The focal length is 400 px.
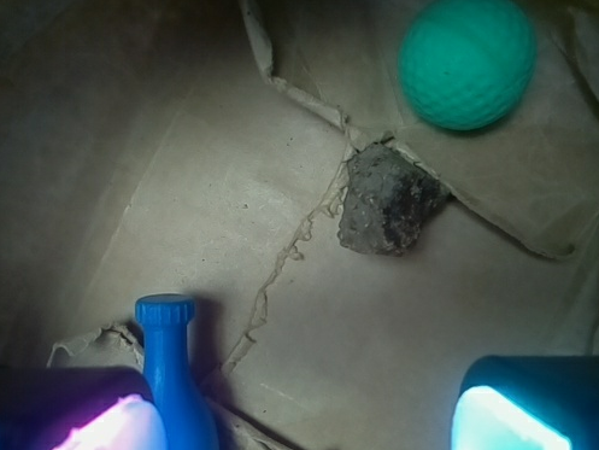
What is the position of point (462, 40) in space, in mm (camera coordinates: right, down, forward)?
(44, -50, 109)

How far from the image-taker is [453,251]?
135mm

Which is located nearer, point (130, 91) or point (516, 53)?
point (516, 53)

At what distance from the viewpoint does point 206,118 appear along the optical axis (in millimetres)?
148

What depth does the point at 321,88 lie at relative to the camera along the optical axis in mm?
139

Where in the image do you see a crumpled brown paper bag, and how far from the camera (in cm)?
[170, 199], 14.7 cm

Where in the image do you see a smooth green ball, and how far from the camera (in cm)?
[468, 59], 11.0 cm

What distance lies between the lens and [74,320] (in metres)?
0.147

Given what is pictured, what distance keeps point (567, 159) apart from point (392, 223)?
0.240ft

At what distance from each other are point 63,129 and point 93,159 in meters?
0.014

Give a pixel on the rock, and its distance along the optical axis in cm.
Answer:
(386,199), 10.8 cm

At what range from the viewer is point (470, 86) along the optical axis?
112mm

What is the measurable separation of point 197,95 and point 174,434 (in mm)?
117

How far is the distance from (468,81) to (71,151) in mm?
131

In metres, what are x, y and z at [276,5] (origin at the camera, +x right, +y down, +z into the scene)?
(-0.008, -0.078, 0.143)

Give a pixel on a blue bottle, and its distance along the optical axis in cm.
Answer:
(180,418), 11.5 cm

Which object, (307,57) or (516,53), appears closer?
(516,53)

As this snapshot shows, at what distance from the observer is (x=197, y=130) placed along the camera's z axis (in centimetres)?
14.8

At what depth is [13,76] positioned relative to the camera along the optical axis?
4.34 inches

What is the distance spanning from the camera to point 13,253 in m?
0.135

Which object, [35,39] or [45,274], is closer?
[35,39]
